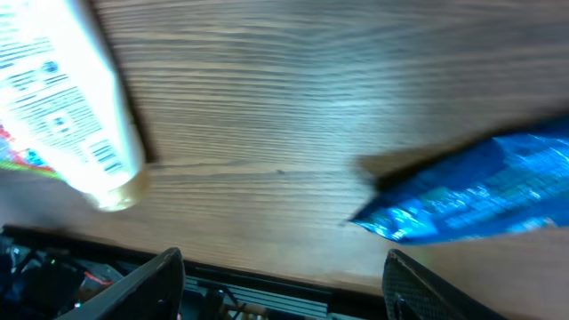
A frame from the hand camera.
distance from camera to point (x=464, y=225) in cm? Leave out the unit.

15

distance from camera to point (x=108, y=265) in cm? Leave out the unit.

42

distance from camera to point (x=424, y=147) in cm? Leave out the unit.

16

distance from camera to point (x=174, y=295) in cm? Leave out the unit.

9

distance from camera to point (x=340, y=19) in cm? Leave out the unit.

12

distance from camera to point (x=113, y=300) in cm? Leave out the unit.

6

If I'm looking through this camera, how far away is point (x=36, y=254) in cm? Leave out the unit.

42

